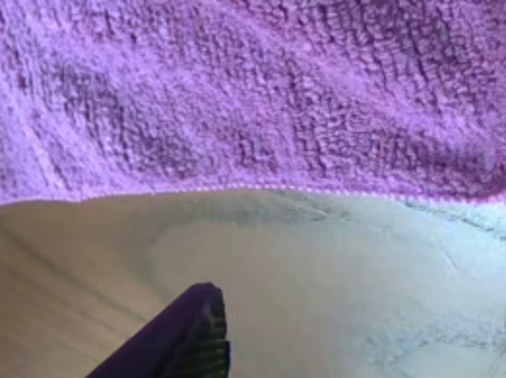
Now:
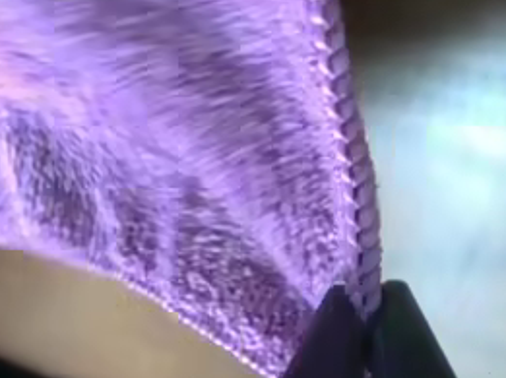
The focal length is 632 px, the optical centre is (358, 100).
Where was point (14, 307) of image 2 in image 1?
[45, 360]
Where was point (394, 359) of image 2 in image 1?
on the gripper
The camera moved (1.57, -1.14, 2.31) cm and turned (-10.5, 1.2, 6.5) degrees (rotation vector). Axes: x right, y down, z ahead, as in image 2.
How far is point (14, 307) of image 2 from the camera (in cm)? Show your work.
Same point in image 1: (45, 360)
Lens distortion: small
With the camera's turn undone = (45, 360) rotated by (10.5, -1.2, -6.5) degrees = (71, 267)
Parallax in x = 71 - 14 = 57 px
Pixels from centre = 71 - 358 = -287 px
Depth = (focal length × move right - pixels from centre × move ahead) / parallax = (632 × 1.57 - (-287) × 2.31) / 57 = (992.24 - (-662.97)) / 57 = 1655.21 / 57 = 29.0 cm
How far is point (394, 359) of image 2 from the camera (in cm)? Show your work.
Same point in image 1: it moves with the camera, so can't triangulate
Depth by eye ≈ 6.8 cm
